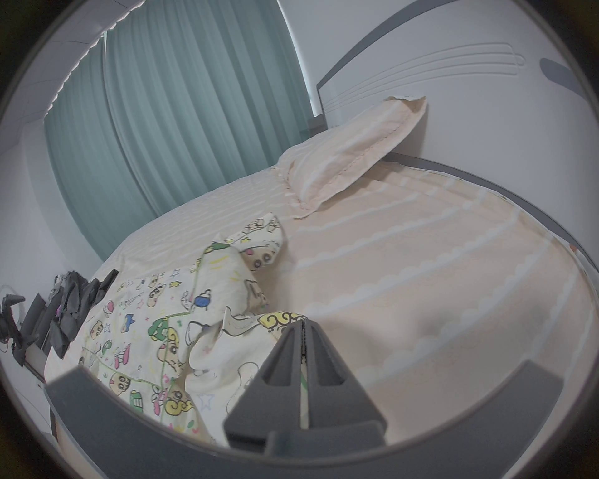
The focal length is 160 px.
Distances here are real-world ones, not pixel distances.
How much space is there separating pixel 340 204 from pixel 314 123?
43.01 inches

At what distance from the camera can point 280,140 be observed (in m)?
1.286

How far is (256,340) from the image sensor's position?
9.5cm

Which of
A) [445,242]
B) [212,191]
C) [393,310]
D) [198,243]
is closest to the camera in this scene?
[393,310]

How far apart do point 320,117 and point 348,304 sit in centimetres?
123.0

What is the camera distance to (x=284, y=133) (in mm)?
1258

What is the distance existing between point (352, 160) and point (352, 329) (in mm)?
339

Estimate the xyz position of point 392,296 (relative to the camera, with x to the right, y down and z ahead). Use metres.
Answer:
(0.094, 0.057, 0.145)

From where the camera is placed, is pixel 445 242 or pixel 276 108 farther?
pixel 276 108

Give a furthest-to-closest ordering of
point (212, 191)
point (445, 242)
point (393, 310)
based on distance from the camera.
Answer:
point (212, 191) > point (445, 242) > point (393, 310)

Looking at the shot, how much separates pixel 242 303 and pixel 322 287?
9.5cm

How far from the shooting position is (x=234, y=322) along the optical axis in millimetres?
105

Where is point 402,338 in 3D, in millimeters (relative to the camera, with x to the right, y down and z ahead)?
(88, 85, 110)

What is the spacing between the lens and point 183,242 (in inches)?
16.24

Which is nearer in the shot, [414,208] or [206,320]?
[206,320]

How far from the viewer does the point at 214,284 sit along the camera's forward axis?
13.5 centimetres

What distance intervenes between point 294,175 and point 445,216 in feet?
1.128

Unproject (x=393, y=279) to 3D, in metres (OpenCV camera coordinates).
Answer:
(0.104, 0.044, 0.159)

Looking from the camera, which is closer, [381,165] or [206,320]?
[206,320]

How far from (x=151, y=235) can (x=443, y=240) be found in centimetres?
107.9

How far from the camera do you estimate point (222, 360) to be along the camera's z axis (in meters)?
0.091

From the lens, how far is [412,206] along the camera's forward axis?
0.249 metres

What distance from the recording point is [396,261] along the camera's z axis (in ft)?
0.579
